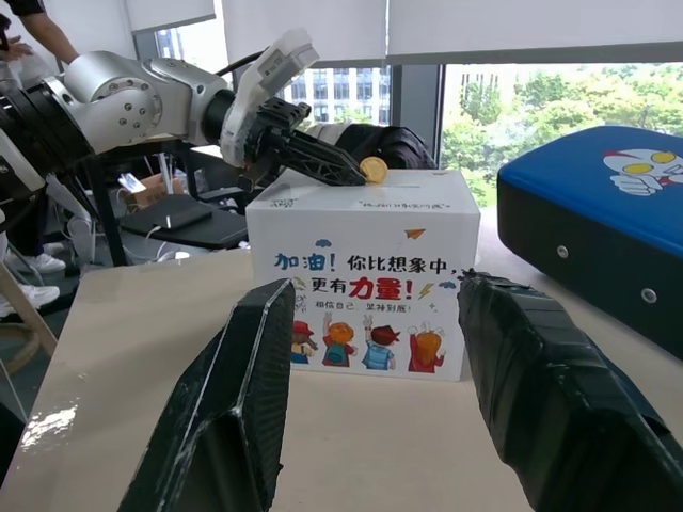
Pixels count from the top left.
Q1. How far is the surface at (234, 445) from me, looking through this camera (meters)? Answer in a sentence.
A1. The estimated depth of the surface at (234, 445) from the camera is 0.061 m.

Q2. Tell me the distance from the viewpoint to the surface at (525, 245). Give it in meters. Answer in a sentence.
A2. Seen from the camera, the surface at (525, 245) lies at a depth of 0.456 m.

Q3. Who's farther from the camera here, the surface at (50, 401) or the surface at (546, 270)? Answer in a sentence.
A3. Of the surface at (50, 401) and the surface at (546, 270), the more distant from the viewpoint is the surface at (546, 270).

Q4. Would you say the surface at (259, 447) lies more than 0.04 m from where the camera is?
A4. yes

